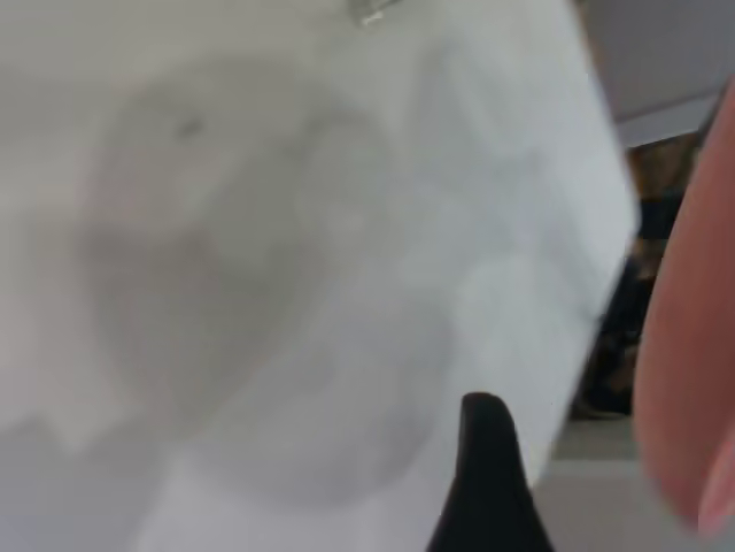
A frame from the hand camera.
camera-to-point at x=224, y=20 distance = 25 centimeters
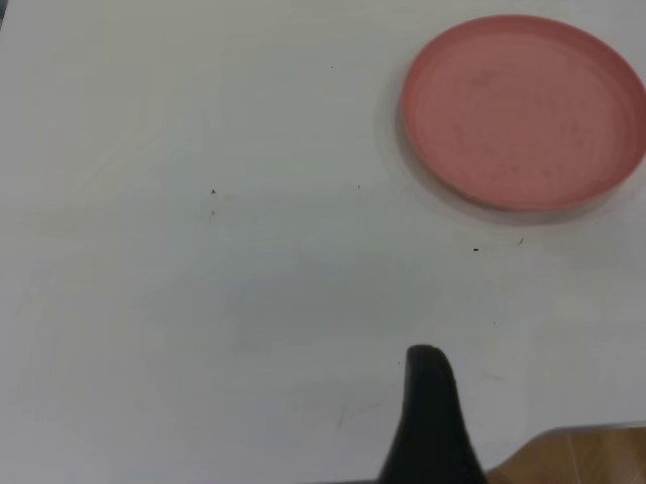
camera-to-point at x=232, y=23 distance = 57 centimeters
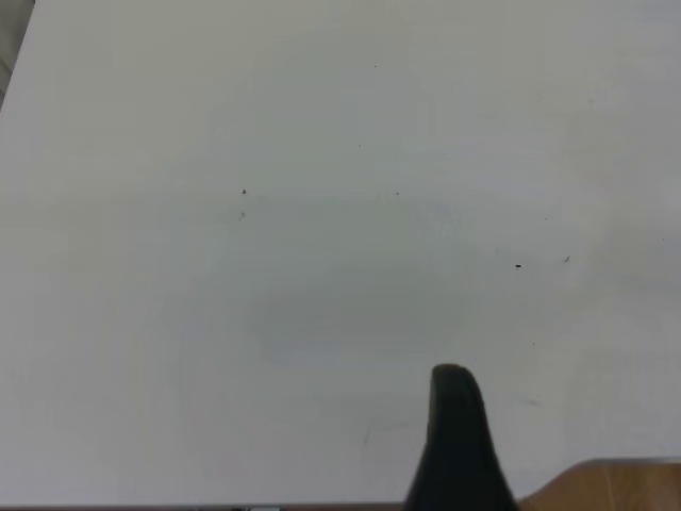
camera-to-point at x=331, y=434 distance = 42 centimeters
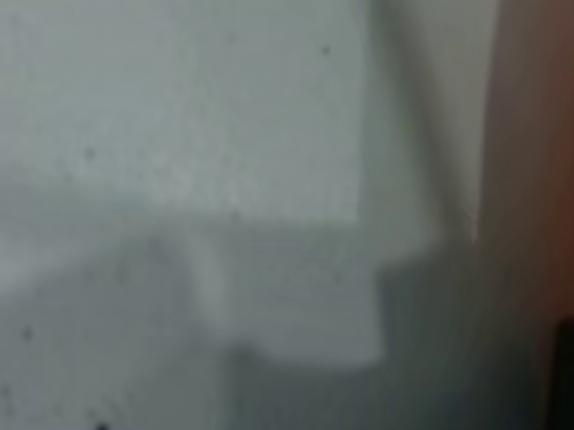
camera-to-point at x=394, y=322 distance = 10 centimeters
